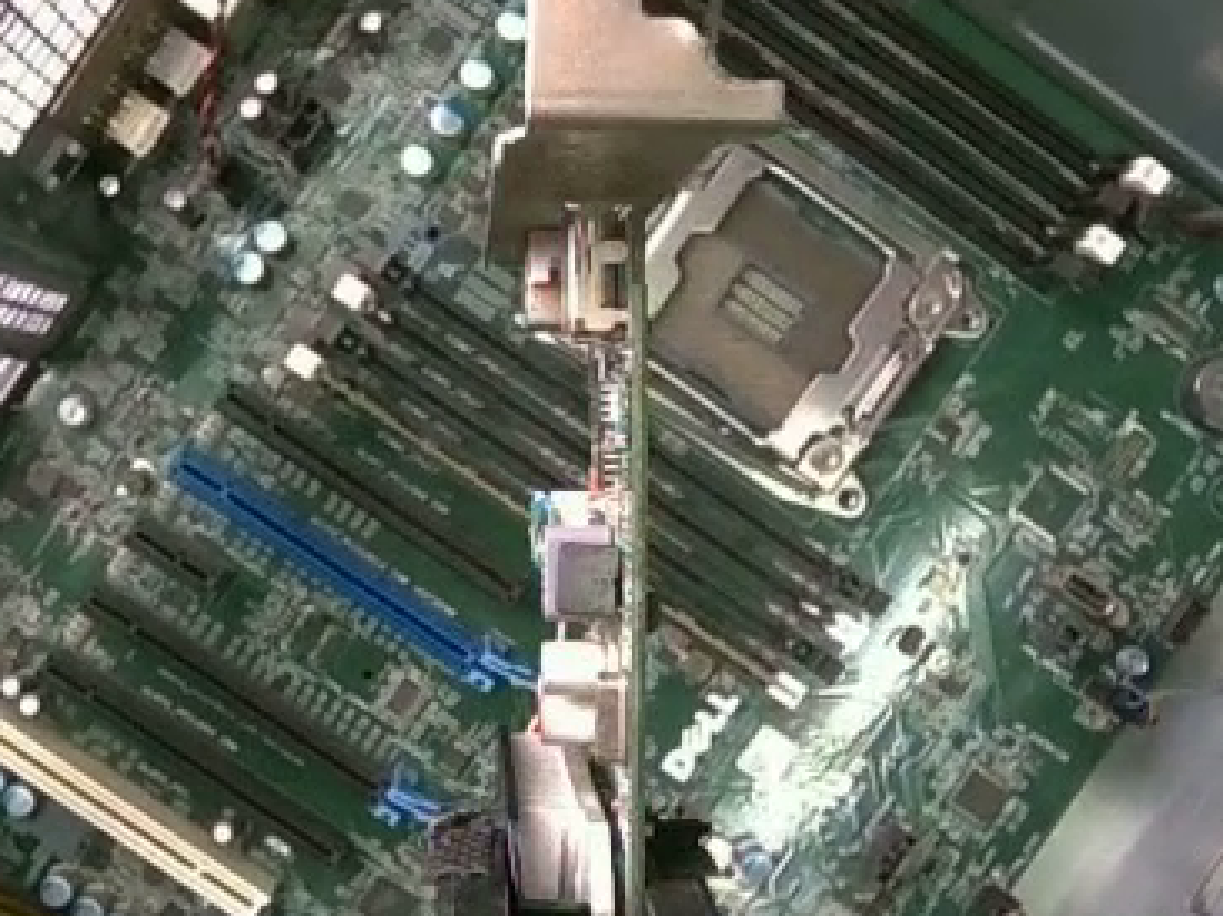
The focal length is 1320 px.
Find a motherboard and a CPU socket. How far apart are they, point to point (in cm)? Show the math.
Motherboard: pixel (225, 586), depth ≈ 33.4 cm
CPU socket: pixel (800, 302), depth ≈ 33.4 cm
Difference across the image ≈ 16.3 cm
Depth difference = 33.4 − 33.4 = 0.0 cm
Total distance = √(difference across the image² + depth difference²) = √(16.3² + 0.0²) = 16.3 cm
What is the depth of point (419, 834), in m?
0.340
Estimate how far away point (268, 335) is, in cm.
33.4
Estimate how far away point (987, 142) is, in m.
0.332
